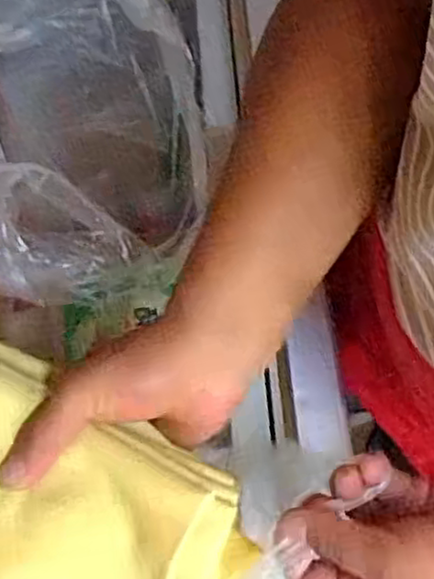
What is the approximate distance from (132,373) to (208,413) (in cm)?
5.1

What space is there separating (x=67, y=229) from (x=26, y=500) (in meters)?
0.199

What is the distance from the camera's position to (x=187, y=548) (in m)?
0.399

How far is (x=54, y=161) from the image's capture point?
0.599 meters

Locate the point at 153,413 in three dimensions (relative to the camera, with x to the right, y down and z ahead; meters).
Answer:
(-0.035, 0.069, 0.413)

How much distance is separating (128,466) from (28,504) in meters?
0.056

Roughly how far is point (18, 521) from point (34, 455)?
3.4 centimetres

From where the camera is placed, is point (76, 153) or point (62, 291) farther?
point (76, 153)

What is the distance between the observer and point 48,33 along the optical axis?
615 mm

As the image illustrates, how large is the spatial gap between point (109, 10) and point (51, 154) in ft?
0.454

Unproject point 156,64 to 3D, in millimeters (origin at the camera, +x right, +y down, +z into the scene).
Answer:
(-53, -199, 627)

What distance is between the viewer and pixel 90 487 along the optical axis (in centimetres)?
40.1

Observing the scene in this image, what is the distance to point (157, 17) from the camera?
0.570 meters

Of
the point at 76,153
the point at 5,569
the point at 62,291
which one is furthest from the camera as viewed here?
the point at 76,153

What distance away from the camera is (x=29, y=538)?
0.396 meters

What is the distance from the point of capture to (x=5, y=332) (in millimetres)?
694

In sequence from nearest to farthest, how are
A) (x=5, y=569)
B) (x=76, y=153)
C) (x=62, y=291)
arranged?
(x=5, y=569) → (x=62, y=291) → (x=76, y=153)

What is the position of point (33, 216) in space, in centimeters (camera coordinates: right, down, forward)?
(-13.0, -5.3, 51.6)

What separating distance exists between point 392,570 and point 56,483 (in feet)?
0.595

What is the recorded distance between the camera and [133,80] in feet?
2.048

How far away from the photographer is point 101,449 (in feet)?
1.328
